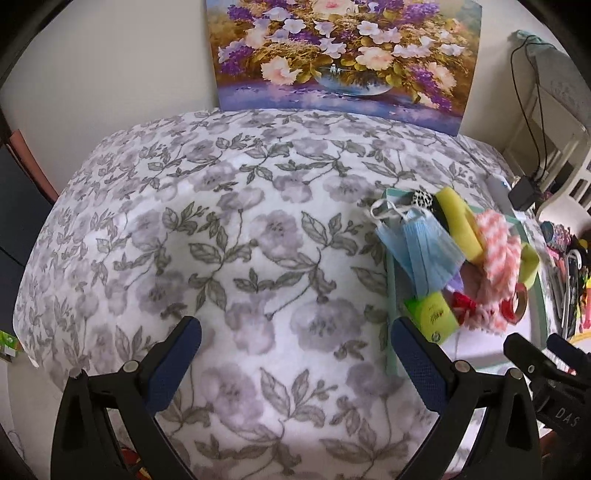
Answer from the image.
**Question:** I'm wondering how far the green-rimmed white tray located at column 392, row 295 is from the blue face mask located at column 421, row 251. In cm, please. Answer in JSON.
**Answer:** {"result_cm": 5.5}

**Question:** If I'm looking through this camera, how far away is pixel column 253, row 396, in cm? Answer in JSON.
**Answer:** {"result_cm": 19.5}

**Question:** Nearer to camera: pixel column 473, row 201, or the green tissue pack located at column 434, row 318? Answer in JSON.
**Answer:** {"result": "green tissue pack located at column 434, row 318"}

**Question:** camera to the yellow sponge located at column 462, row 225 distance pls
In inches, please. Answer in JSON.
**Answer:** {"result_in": 8.2}

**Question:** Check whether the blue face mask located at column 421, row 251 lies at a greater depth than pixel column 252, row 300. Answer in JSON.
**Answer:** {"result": false}

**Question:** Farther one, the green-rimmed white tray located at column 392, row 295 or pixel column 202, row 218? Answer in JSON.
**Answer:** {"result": "pixel column 202, row 218"}

